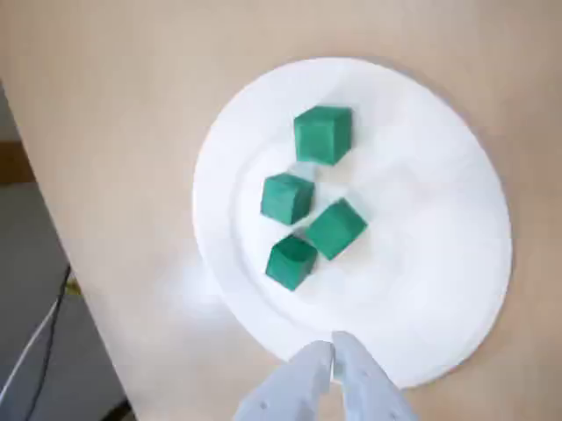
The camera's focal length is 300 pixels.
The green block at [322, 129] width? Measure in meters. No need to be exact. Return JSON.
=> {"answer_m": 0.03}
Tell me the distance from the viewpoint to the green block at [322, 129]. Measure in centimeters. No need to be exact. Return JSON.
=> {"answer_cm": 16}
